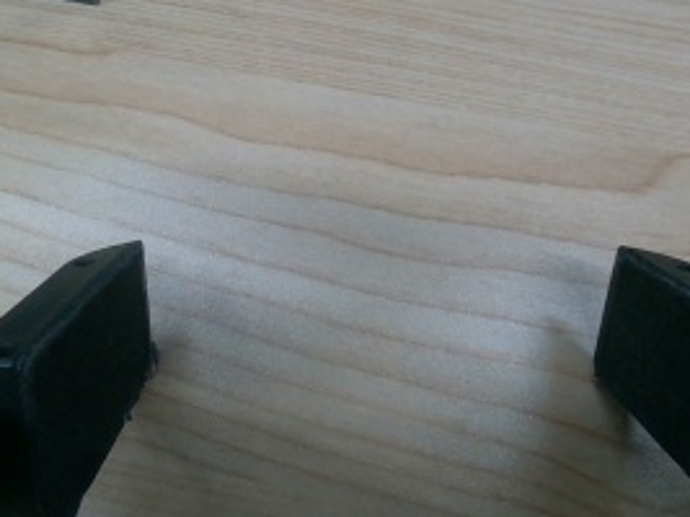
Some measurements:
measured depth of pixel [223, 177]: 0.12 m
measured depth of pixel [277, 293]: 0.11 m
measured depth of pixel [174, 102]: 0.13 m
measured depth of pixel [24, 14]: 0.14 m
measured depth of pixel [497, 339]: 0.10 m
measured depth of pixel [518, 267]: 0.11 m
